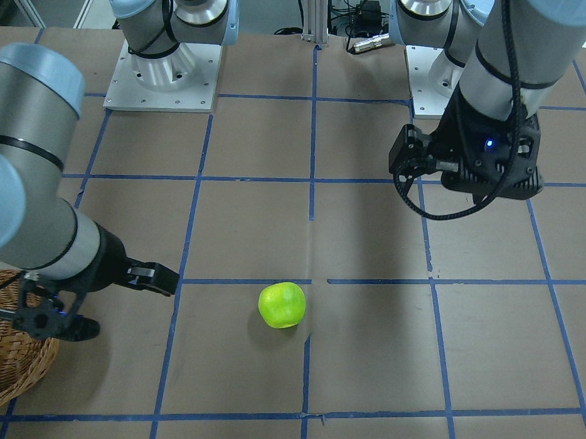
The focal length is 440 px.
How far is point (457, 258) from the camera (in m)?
0.90
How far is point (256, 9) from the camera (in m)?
2.30
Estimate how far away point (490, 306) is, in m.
0.84
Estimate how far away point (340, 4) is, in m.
2.29
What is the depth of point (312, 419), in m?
0.73
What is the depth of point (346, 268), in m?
0.87
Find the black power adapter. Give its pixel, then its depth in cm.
(369, 19), 221.5 cm
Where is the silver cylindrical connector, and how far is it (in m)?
(376, 41), 1.173 m
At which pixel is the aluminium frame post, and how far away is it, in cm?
(315, 0), 109.2 cm
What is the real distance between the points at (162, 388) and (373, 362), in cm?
36.6
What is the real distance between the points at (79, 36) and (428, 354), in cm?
117.9
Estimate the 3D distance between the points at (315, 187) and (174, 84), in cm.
44.4
